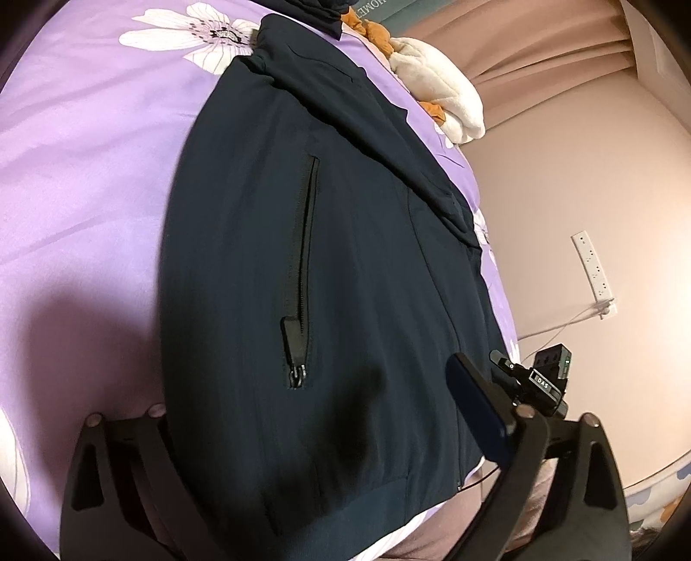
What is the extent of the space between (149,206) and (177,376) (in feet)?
0.23

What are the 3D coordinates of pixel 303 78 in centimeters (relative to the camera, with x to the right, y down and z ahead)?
(-4.3, -20.8, 20.7)

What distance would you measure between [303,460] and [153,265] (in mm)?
99

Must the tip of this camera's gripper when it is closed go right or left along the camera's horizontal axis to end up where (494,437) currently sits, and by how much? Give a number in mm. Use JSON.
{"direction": "right", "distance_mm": 51}

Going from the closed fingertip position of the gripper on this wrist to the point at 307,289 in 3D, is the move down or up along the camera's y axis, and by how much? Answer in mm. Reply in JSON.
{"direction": "up", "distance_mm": 32}

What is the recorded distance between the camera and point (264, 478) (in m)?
0.08

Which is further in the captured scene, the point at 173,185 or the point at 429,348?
the point at 429,348

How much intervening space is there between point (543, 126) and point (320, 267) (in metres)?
1.76

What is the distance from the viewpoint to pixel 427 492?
5.40 inches

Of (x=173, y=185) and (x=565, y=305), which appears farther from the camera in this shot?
(x=565, y=305)

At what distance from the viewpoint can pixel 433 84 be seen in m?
0.63

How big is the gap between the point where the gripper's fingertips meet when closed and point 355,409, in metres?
0.03

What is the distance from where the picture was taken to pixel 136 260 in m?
0.08

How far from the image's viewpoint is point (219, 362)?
0.08 metres

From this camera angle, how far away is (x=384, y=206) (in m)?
0.24

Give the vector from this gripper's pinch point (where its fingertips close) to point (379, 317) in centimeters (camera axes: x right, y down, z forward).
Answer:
(2.1, -1.3, 3.4)

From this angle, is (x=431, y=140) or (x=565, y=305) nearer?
(x=431, y=140)

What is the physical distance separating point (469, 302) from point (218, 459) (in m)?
0.32

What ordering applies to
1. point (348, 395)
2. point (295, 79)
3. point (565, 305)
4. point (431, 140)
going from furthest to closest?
1. point (565, 305)
2. point (431, 140)
3. point (295, 79)
4. point (348, 395)

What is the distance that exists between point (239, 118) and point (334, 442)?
0.19m

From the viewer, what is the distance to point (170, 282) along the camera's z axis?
0.08 metres

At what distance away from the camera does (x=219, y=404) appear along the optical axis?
0.08m

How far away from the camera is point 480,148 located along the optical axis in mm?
1363

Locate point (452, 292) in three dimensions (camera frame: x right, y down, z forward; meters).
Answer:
(0.120, 0.010, 0.283)

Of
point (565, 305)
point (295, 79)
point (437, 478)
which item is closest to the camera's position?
point (437, 478)

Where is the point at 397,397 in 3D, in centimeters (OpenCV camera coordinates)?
(3.1, 6.9, 14.8)

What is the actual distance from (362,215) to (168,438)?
18.6 cm
